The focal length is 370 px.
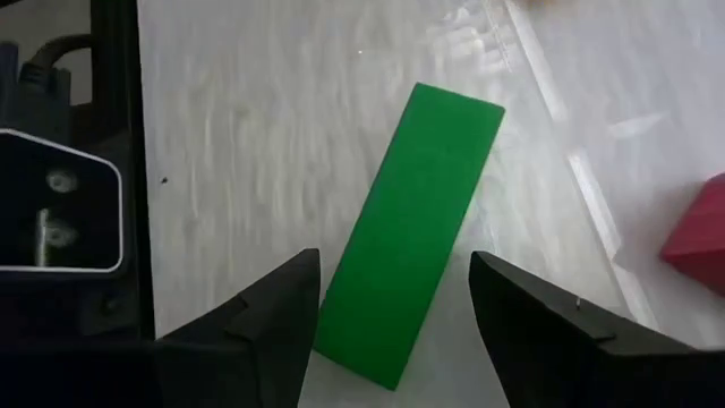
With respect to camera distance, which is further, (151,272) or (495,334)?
(151,272)

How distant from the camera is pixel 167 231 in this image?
14.3 centimetres

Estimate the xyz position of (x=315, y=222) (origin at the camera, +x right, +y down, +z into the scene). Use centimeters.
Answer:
(-1.7, 0.7, 13.2)

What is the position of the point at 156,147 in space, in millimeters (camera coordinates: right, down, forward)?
(-86, -24, 152)

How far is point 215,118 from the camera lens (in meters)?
0.15

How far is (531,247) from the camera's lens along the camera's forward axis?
0.12 m

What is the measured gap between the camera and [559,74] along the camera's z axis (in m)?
0.13

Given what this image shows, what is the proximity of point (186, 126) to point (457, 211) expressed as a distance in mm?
115

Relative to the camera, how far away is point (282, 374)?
0.07m

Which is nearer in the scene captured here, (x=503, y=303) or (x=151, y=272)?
(x=503, y=303)

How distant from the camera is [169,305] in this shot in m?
0.14

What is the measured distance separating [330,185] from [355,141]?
0.02 metres

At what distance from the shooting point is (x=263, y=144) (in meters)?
0.14

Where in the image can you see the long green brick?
[410, 231]

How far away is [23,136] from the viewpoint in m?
0.11

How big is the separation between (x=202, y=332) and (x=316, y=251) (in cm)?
4.7

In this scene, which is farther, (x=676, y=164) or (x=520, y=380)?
(x=676, y=164)

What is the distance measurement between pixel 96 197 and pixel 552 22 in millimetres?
173
